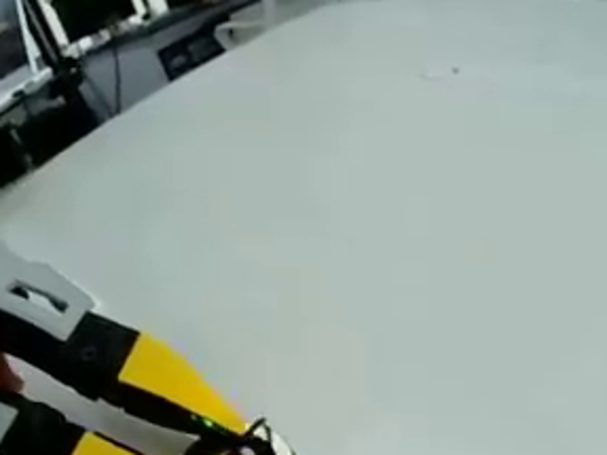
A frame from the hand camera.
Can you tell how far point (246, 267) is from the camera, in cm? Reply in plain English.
Roughly 25.0 cm from the viewpoint.

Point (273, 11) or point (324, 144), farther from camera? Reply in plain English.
Point (273, 11), I'd say.

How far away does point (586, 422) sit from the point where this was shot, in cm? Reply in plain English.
About 12.9 cm.

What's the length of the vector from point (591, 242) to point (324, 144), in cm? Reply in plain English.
Roughly 22.0 cm in a straight line.

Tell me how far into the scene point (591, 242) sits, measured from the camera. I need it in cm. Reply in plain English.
It's roughly 20.1 cm from the lens.

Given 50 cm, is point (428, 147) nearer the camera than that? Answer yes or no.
yes

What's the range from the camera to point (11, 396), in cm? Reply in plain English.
Around 11.2 cm.

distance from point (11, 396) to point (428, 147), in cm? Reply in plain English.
Looks like 29.7 cm.

